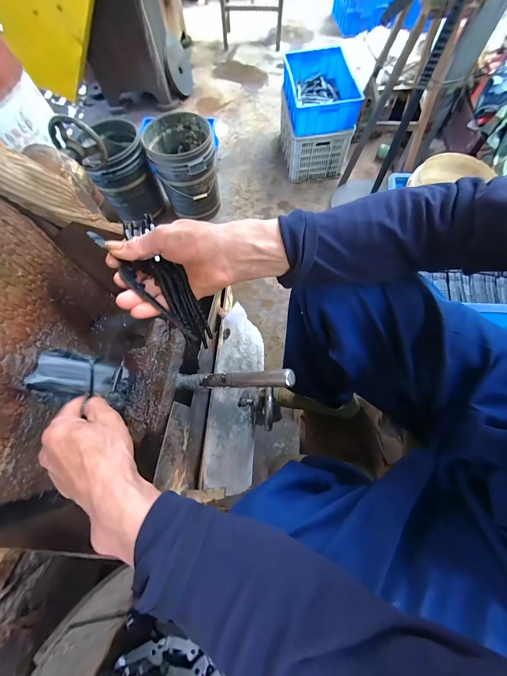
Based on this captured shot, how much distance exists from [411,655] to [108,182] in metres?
1.795

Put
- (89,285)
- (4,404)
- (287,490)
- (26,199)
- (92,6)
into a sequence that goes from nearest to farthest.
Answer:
1. (287,490)
2. (4,404)
3. (26,199)
4. (89,285)
5. (92,6)

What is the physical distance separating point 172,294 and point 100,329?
411 mm

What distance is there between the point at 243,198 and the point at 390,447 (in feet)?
5.556

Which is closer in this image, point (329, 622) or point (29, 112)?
point (329, 622)

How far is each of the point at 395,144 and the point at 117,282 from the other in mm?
1766

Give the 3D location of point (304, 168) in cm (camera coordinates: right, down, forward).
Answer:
(33.3, -111.5, 164.3)

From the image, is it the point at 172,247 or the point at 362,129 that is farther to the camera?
the point at 362,129

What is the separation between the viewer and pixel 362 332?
330 millimetres

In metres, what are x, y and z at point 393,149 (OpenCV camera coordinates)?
(0.800, -1.074, 1.424)

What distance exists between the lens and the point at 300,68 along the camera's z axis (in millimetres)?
1490

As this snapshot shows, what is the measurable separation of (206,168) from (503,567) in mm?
1643

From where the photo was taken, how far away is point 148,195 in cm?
150.1

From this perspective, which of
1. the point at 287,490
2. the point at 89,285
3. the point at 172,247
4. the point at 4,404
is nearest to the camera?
the point at 172,247

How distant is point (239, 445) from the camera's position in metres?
0.498

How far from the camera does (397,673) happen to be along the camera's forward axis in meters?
0.134

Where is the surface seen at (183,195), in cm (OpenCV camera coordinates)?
(-40.6, -82.4, 144.4)

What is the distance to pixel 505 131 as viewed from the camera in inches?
40.79

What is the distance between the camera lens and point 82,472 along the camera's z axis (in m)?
0.218

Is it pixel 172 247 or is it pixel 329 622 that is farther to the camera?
pixel 172 247

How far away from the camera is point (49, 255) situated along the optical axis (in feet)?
1.390

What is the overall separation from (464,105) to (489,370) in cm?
170.1

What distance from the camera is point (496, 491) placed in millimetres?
265
